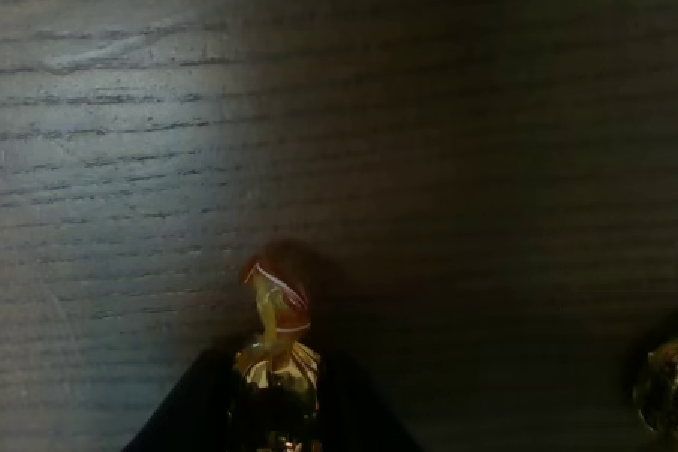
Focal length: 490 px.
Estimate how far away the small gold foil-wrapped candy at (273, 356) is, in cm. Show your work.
Real size ≈ 1.4 cm
Edge pixels: (237, 356), (319, 356)
Size in the image = 319 - 237 = 82 px
Distance = focal length × real size / size in the image = 490 × 1.4 / 82 = 8.4 cm
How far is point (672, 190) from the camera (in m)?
0.09
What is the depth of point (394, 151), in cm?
8.7
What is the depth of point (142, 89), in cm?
8.4
